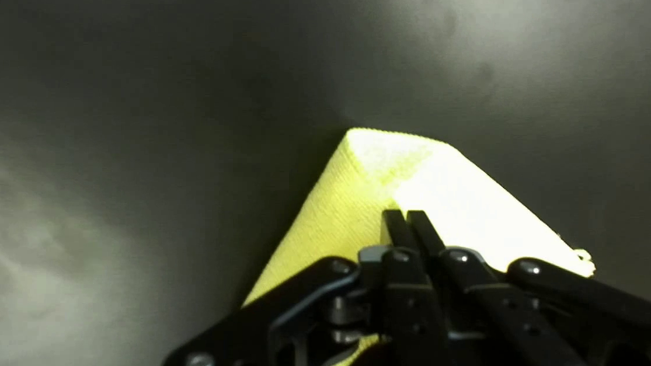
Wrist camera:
### Which one is closer to the lens, the towel near 326,218 or point 521,159, in this image?
Between the towel near 326,218 and point 521,159, the lens is nearest to the towel near 326,218.

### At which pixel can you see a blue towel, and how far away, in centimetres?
The camera can't see the blue towel from here.

